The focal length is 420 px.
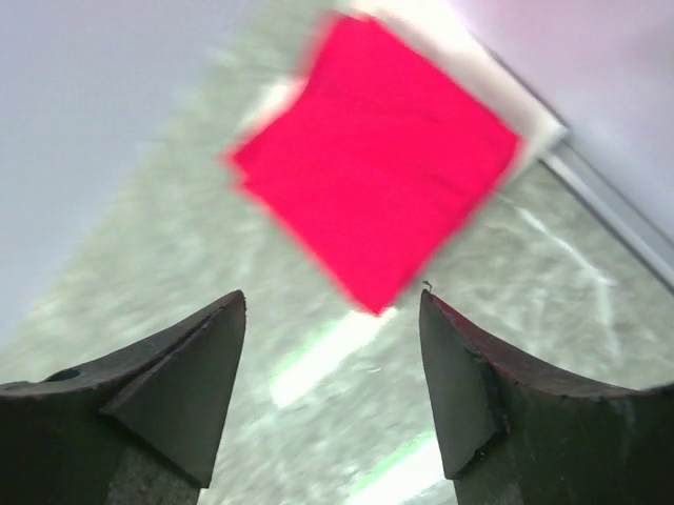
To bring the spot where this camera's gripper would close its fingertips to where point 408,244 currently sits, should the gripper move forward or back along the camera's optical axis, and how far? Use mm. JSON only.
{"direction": "forward", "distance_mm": 233}

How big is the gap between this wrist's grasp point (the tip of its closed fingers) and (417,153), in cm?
26.0

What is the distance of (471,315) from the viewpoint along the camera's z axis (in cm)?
41.0

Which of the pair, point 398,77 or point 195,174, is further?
point 195,174

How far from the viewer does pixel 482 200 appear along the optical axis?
14.37 inches

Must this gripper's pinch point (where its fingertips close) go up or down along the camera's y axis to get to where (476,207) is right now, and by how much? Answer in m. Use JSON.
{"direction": "up", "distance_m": 0.057}

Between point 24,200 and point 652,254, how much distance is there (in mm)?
703

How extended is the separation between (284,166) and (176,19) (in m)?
0.22

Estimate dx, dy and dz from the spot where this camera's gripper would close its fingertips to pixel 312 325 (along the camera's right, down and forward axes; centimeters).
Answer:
(-3.3, 6.9, 33.0)

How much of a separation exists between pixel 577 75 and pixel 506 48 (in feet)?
0.23

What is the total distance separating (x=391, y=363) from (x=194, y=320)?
0.36 m

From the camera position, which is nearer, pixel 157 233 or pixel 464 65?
pixel 464 65

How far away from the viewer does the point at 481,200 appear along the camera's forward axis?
0.36 m

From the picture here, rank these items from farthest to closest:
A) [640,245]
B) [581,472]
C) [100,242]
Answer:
1. [100,242]
2. [640,245]
3. [581,472]

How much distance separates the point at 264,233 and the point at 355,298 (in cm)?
15.7

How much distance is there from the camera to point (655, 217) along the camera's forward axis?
344 millimetres

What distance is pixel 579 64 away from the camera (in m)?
0.33

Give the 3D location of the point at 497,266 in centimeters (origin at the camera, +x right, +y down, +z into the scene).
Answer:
(14.7, 1.6, 40.0)

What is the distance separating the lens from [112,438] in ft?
0.22

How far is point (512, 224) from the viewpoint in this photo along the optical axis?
0.39 m

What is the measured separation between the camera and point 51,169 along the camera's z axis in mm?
514

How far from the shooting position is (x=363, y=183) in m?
0.40

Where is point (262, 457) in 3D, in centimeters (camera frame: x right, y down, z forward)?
(-10.3, 25.7, 51.0)

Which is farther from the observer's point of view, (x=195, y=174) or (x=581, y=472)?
(x=195, y=174)

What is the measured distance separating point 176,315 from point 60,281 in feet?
0.83

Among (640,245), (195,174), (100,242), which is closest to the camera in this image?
(640,245)

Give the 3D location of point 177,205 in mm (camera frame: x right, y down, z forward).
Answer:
(-228, -61, 559)
